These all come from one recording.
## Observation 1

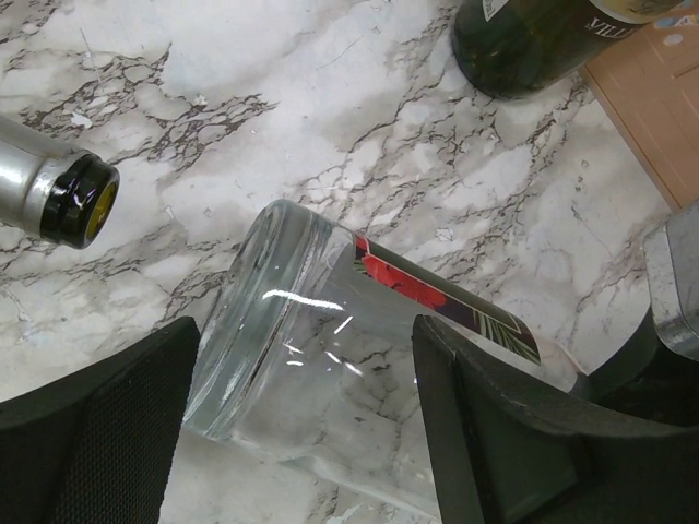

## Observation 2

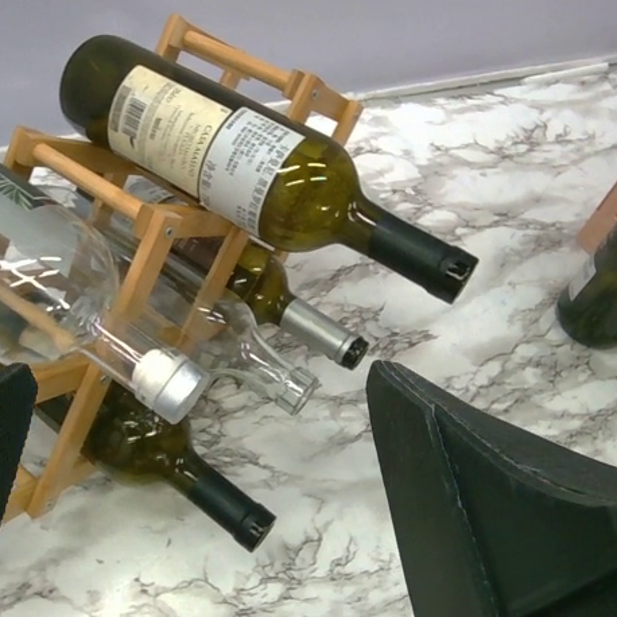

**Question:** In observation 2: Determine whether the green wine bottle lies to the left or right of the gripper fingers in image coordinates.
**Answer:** Left

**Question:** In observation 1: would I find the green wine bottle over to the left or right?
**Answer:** Right

